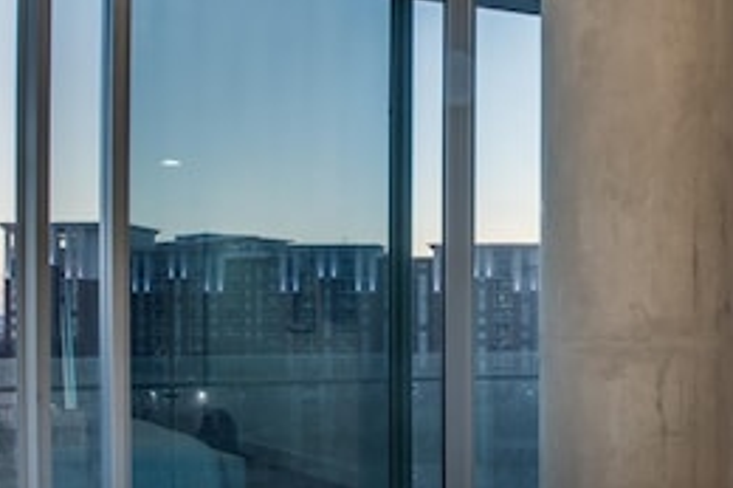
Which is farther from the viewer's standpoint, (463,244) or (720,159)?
(463,244)

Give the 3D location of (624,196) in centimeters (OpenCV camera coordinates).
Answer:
(92, -17, 300)

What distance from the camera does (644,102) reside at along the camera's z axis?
300cm

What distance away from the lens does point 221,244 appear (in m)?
3.16

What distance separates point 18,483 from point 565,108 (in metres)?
2.15

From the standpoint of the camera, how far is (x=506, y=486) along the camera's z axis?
12.1 ft

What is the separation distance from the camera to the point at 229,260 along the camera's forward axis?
3.17 metres

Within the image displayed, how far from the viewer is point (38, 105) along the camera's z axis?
285cm

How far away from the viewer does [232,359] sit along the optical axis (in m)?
3.16

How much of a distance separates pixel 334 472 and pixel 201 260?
924 millimetres

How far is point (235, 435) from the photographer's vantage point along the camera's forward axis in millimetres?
3139

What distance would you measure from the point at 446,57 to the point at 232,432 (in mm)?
1705

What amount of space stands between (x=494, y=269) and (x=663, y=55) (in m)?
1.16

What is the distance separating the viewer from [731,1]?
3106mm

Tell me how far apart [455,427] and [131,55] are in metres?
1.77

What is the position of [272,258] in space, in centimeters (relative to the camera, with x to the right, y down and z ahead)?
(-31, 6, 325)

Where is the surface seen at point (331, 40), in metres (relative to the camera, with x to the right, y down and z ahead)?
(-0.10, -0.75, 3.45)

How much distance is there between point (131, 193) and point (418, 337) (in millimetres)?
1187

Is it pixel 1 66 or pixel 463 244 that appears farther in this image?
pixel 463 244

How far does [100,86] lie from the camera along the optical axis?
9.81 feet
